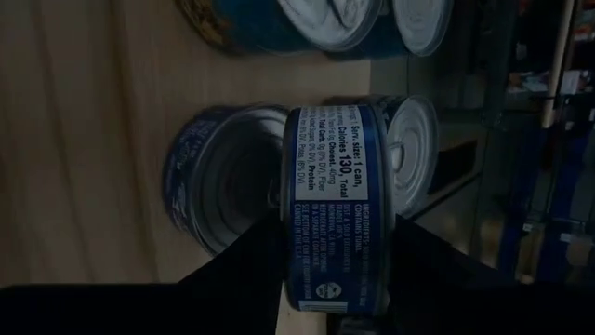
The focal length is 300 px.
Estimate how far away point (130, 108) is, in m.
0.135
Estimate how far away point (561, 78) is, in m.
1.929
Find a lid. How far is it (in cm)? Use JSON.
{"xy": [412, 138], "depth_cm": 20.7}
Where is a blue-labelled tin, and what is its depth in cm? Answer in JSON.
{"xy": [336, 199], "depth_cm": 8.5}
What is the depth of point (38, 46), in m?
0.140
